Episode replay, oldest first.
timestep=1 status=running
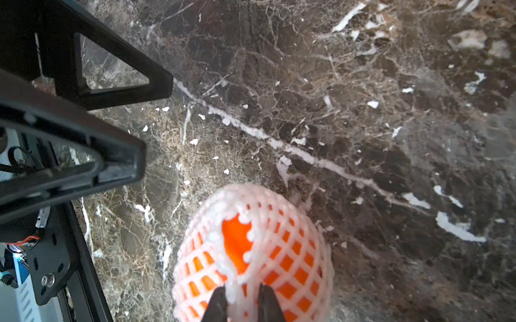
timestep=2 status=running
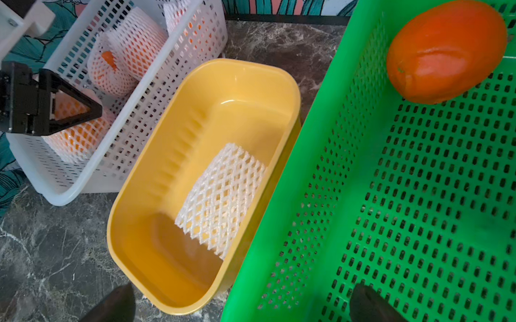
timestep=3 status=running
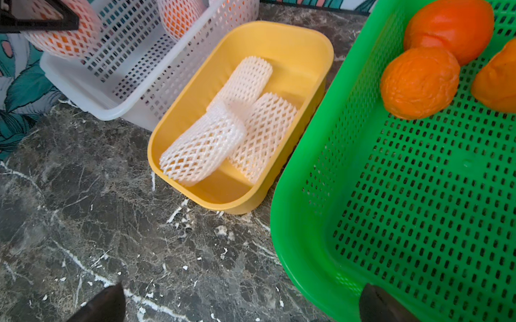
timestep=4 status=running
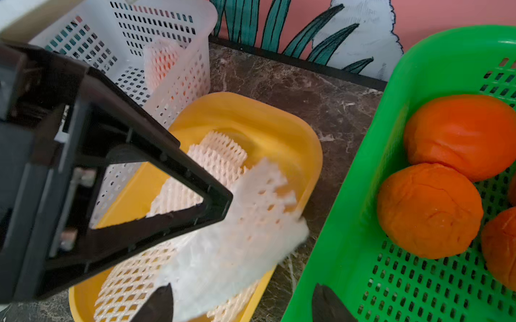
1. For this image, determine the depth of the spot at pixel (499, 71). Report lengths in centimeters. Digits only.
21.7
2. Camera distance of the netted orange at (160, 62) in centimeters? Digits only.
28.3
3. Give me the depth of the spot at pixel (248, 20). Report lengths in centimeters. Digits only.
38.0
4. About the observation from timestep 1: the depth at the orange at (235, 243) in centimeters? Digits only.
9.9
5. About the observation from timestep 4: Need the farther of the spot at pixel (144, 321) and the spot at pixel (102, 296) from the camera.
spot at pixel (102, 296)
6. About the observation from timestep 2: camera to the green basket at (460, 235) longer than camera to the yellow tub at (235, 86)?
nope
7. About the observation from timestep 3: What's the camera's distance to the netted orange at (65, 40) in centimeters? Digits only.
25.9
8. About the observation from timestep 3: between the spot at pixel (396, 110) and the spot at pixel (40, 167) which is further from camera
spot at pixel (40, 167)
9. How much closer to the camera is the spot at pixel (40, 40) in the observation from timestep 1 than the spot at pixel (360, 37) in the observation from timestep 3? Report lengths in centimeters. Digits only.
11.3
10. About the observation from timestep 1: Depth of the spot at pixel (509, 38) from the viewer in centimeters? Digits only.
14.5
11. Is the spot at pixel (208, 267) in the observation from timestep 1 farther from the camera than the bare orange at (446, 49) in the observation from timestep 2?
nope
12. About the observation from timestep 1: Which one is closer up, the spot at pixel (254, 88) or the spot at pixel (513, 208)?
spot at pixel (513, 208)
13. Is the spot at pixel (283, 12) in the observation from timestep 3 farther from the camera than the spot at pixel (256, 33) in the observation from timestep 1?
yep
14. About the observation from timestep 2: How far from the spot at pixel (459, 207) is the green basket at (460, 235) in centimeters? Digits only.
2.1
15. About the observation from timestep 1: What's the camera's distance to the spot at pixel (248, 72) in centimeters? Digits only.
21.1
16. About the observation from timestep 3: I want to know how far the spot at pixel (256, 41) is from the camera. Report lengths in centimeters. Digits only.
36.2
